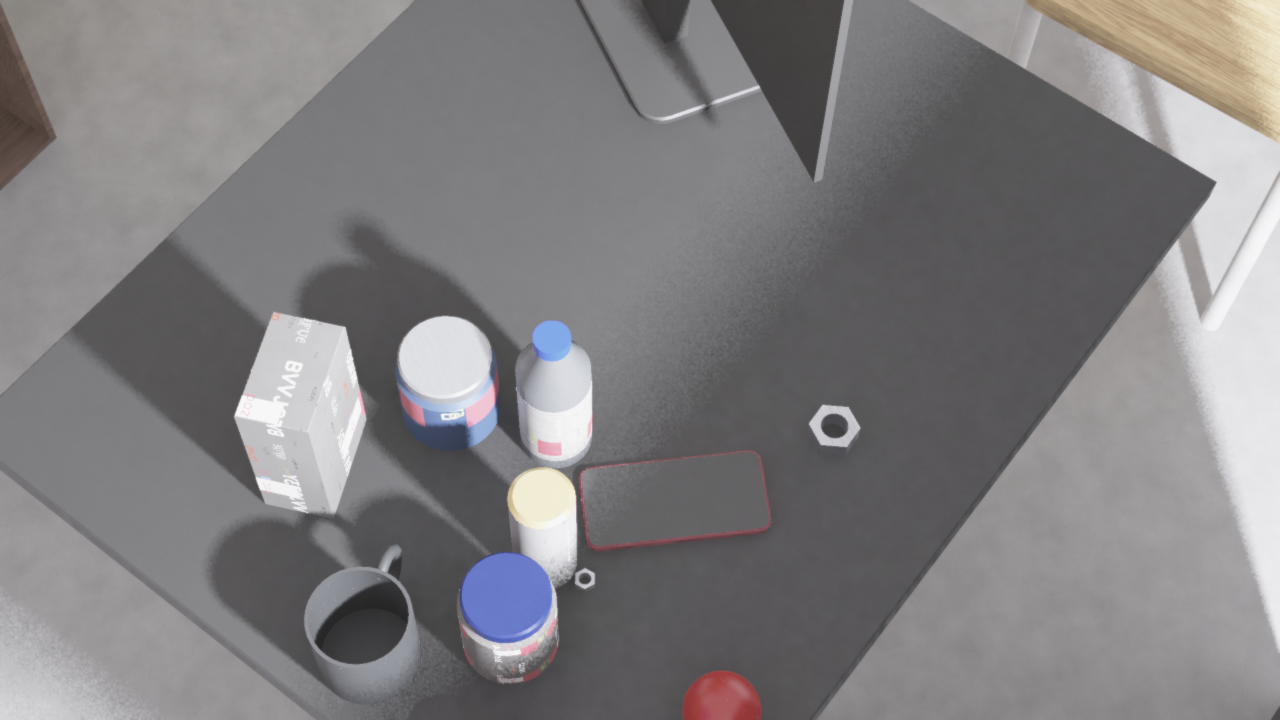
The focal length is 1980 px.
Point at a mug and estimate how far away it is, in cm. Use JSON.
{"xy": [365, 631], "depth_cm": 162.9}
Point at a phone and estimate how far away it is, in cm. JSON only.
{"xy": [674, 500], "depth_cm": 168.6}
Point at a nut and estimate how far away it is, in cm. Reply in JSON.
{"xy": [838, 419], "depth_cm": 172.2}
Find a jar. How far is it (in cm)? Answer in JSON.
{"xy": [508, 618], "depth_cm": 153.0}
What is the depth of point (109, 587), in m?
2.570
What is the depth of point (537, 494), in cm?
154.8
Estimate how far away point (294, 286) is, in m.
1.790
